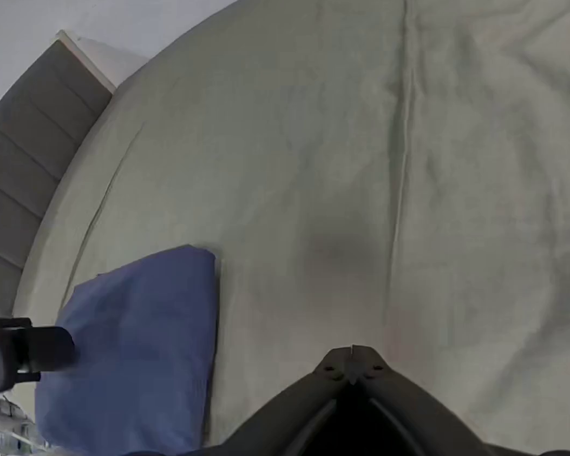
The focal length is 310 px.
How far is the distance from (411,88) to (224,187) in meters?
0.196

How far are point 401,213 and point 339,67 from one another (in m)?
0.208

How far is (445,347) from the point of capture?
134 millimetres

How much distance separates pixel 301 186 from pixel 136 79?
989 mm

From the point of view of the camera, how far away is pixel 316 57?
0.344 meters

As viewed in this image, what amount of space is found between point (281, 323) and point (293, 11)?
56.3cm

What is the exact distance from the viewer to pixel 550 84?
0.163 meters

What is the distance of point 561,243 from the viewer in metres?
0.121

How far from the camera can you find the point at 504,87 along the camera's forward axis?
0.608 feet

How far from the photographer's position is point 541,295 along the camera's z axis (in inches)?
4.60

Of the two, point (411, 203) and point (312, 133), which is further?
point (312, 133)

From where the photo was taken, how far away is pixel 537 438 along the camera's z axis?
87mm

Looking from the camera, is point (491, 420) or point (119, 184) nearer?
point (491, 420)

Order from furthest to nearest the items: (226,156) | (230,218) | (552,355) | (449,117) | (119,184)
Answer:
(119,184)
(226,156)
(230,218)
(449,117)
(552,355)

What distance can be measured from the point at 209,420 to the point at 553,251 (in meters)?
0.245

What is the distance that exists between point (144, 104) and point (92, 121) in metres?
0.573

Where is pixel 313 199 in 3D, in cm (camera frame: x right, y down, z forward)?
(2.1, -2.1, 22.9)

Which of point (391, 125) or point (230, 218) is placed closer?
point (391, 125)

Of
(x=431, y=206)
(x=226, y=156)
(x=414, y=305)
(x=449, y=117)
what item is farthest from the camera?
(x=226, y=156)

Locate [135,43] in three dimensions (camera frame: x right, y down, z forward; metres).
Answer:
(-0.616, -0.695, 0.987)

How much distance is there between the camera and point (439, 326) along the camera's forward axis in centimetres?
14.1

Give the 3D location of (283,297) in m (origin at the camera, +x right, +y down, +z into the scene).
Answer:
(-0.002, 0.046, 0.202)

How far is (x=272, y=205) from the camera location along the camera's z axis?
24.9 centimetres
